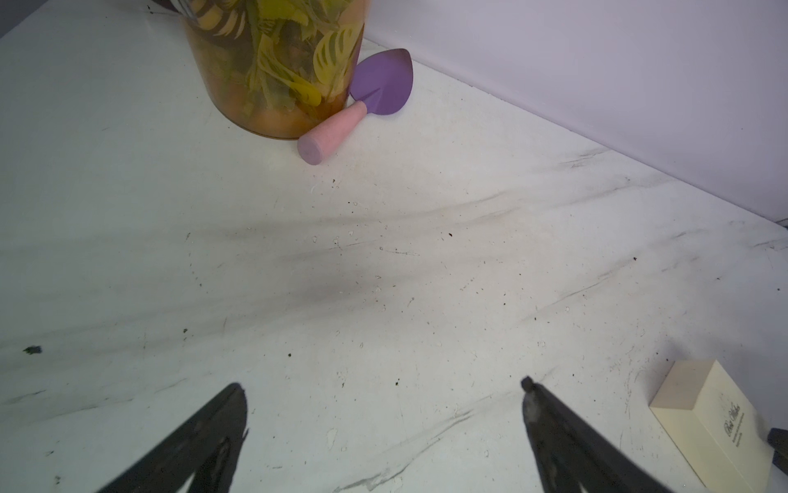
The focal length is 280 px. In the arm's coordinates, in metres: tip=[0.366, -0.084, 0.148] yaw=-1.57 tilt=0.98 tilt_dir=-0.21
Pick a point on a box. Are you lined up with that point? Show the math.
Box: pixel (712, 423)
Spot straight below the gripper: (336, 397)
Offset right in the image ≈ 0.343 m
Offset up in the image ≈ -0.022 m
Image right, in the arm's axes = (cos(yaw), sin(yaw)) = (cos(-1.57), sin(-1.57)) = (0.001, -1.000)
Image up, in the arm's axes = (-sin(yaw), cos(yaw)) = (1.000, 0.001)
Move = offset right × image right + offset up × image up = 0.343 × (0.001, -1.000) + (-0.022) × (1.000, 0.001) = (-0.022, -0.343) m
Target = tip + move = (0.366, -0.084) + (-0.022, -0.343) = (0.344, -0.427) m
Length of the move = √((-0.022)² + (-0.343)²) = 0.344 m
Lined up (within 0.02 m)? 0.344 ≥ 0.02, so no
